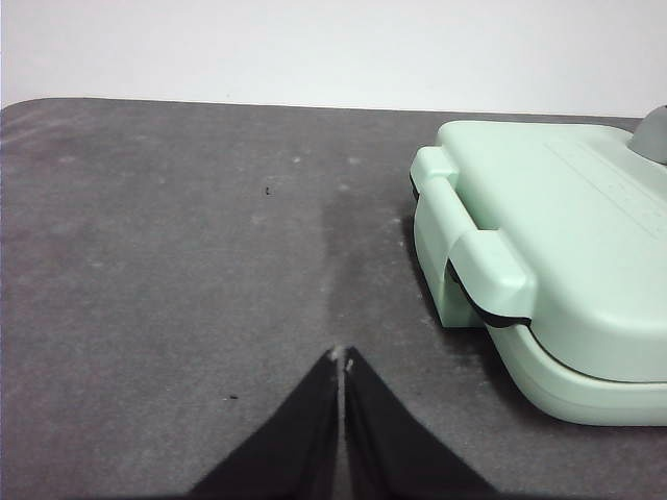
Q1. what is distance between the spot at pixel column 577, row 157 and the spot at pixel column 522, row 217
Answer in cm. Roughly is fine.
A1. 11 cm

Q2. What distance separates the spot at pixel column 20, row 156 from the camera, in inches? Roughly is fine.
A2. 19 in

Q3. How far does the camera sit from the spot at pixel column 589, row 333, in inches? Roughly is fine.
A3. 8 in

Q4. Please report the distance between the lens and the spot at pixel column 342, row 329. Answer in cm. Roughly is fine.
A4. 30 cm

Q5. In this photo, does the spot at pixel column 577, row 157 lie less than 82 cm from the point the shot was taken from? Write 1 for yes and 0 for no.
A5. 1

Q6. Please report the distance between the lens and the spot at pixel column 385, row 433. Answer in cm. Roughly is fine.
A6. 8 cm

